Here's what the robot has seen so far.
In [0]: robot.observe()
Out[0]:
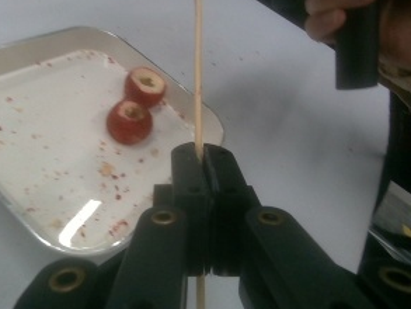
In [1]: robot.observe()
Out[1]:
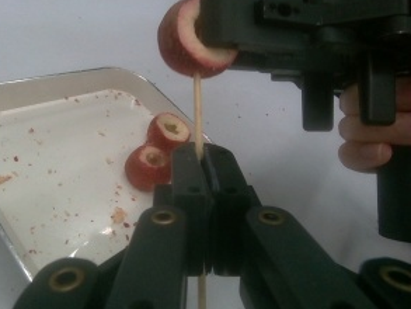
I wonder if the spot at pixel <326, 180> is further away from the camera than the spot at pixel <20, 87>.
yes
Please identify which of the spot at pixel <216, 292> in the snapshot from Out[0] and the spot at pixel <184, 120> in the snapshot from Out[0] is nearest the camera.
the spot at pixel <216, 292> in the snapshot from Out[0]
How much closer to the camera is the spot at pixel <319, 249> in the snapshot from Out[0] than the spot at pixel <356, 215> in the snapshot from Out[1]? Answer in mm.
226 millimetres
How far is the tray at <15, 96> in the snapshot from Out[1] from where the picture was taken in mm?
181 millimetres
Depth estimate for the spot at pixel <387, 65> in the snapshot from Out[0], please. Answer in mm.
218 millimetres
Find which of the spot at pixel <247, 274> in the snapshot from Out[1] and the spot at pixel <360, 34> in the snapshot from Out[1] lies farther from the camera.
the spot at pixel <360, 34> in the snapshot from Out[1]
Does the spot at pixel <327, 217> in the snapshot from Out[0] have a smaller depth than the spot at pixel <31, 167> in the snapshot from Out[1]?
no
